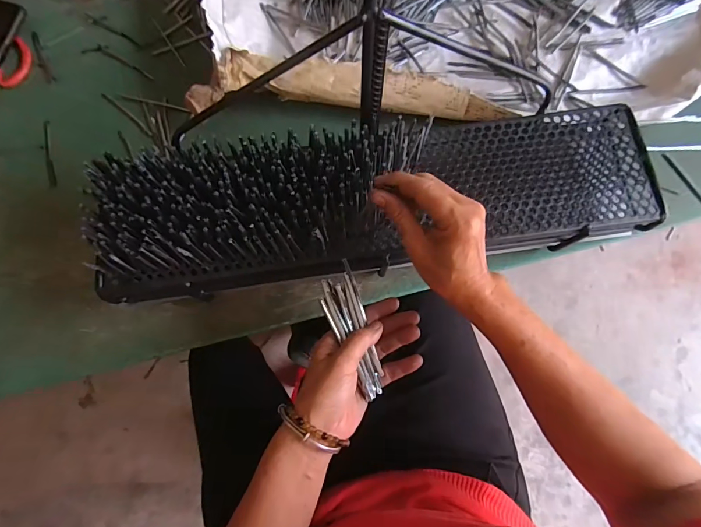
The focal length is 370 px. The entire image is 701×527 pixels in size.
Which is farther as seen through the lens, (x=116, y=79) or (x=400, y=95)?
(x=116, y=79)

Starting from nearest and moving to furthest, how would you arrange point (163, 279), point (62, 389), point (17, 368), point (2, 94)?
point (163, 279), point (17, 368), point (2, 94), point (62, 389)

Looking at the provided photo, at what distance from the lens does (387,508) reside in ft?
1.174

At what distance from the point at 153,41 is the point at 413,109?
39.7 centimetres

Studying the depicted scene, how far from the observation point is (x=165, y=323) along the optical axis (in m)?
0.461

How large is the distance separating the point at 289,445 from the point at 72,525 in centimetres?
105.0

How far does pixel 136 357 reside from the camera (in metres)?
0.461

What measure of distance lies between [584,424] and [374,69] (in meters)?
0.344

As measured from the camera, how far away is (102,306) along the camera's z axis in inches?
17.66

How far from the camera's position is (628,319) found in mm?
1064

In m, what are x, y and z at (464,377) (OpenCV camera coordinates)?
(0.139, 0.139, 0.454)

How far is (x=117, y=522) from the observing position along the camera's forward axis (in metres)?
0.977

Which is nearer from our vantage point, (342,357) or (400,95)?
(342,357)

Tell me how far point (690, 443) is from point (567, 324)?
0.438m

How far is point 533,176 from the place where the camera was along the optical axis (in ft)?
1.359

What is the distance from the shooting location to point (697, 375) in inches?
40.87

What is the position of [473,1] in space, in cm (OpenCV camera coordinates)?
(18.5, -39.6, 56.2)

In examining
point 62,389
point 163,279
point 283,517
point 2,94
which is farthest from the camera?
point 62,389

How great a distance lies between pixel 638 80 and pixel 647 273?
2.634 feet

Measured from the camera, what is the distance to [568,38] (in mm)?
535

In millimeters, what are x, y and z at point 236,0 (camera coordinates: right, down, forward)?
(-164, -378, 535)

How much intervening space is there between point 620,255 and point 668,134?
0.670 m

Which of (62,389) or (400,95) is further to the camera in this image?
(62,389)
